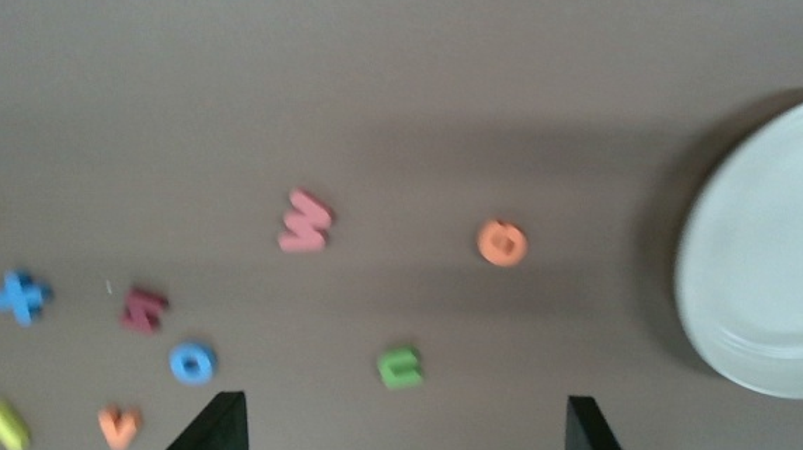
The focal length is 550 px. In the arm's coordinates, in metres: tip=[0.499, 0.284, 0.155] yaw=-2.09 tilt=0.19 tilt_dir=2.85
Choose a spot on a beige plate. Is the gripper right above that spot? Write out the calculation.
Beige plate: at (802, 251)
Going straight down, the gripper lands at: (413, 230)
Offset right in the image ~ 0.240 m
Offset up in the image ~ -0.018 m
Image right, in the arm's axes = (cos(yaw), sin(yaw)) = (cos(-2.09), sin(-2.09)) = (-0.496, -0.868)
Image up, in the arm's axes = (-sin(yaw), cos(yaw)) = (0.868, -0.496)
Move = offset right * image right + offset up * image up = 0.240 * (-0.496, -0.868) + (-0.018) * (0.868, -0.496) = (-0.135, -0.199) m
Goal = tip + move = (0.499, 0.284) + (-0.135, -0.199) = (0.364, 0.085) m
Distance to move = sqrt((-0.135)**2 + (-0.199)**2) = 0.240 m
Lined up (within 0.02 m)? 0.240 >= 0.02, so no
